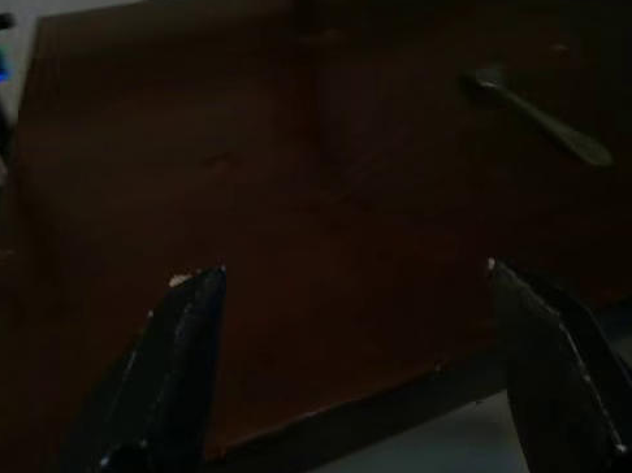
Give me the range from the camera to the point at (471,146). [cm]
36.1 centimeters
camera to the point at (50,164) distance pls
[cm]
39.4 centimeters
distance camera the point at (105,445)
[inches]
2.6 inches
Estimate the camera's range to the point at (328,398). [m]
0.225 meters
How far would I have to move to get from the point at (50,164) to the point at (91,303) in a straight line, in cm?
16.4 centimeters
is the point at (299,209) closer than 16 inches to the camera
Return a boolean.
True
